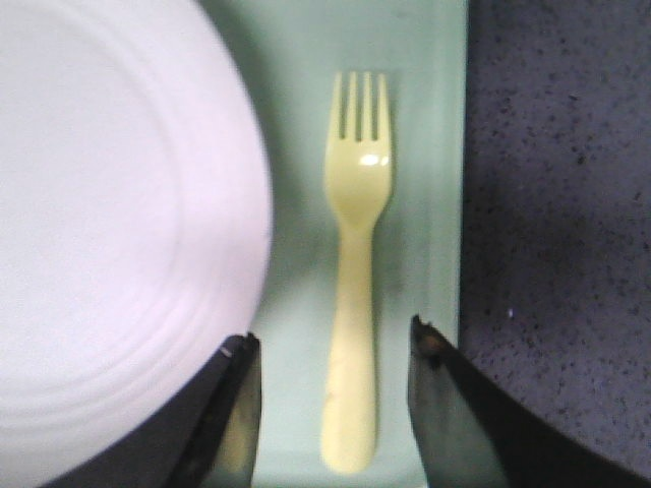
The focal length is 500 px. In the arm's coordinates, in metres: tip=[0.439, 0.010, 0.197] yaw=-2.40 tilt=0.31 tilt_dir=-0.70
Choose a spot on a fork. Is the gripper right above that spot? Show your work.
Fork: pixel (358, 151)
Spot straight below the gripper: (341, 303)
Error right in the picture ≈ 0.008 m
Error up in the picture ≈ 0.059 m
Picture right, in the arm's axes = (cos(yaw), sin(yaw)) = (cos(-2.40), sin(-2.40)) = (-0.737, -0.675)
Picture up, in the arm's axes = (-sin(yaw), cos(yaw)) = (0.675, -0.737)
Move = error right · picture right + error up · picture up = 0.008 · (-0.737, -0.675) + 0.059 · (0.675, -0.737) = (0.034, -0.049) m
Target = tip + move = (0.439, 0.010) + (0.034, -0.049) = (0.473, -0.039) m
Length of the move = √(0.034² + (-0.049)²) = 0.060 m
Lined up (within 0.02 m)? 0.060 ≥ 0.02, so no
